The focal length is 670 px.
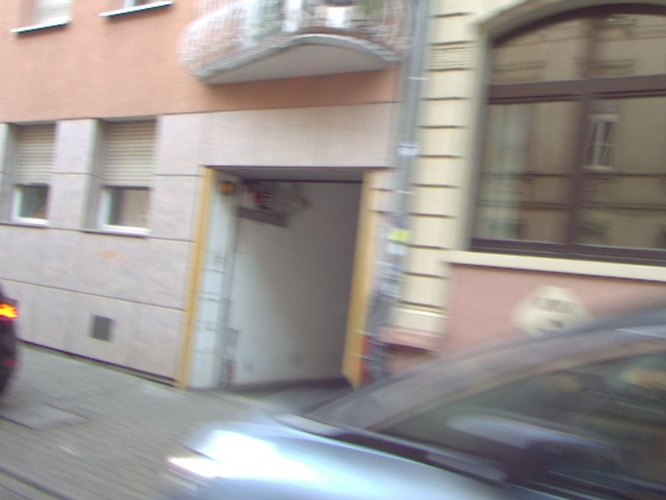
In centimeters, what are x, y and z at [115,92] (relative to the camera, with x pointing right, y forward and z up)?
(-271, 908, 189)

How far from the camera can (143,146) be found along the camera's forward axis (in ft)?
29.5

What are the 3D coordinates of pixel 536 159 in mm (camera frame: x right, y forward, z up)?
(2479, 8056, 1056)

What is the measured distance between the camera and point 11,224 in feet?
33.5

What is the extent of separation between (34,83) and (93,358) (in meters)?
3.99

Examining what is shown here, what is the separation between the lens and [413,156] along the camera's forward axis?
622cm

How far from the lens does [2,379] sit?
6.37 m

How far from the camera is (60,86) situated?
9813mm

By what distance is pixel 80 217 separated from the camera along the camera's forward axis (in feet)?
30.4

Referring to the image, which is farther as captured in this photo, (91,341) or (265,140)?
(91,341)

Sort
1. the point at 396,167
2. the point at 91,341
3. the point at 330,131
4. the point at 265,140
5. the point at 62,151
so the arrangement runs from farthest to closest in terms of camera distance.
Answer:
the point at 62,151
the point at 91,341
the point at 265,140
the point at 330,131
the point at 396,167

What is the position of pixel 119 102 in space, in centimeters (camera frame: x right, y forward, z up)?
(-266, 903, 177)

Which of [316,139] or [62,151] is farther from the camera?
[62,151]

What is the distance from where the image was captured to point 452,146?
6069mm

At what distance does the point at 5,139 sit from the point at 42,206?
103 cm

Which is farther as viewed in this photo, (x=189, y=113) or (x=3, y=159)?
(x=3, y=159)

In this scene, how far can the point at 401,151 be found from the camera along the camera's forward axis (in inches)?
249

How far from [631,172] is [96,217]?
7.92 metres

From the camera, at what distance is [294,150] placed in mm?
7110

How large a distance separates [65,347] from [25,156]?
3098 mm

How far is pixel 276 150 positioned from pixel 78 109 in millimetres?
3655

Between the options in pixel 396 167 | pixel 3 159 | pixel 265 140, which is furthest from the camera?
pixel 3 159

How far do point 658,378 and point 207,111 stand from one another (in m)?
7.12
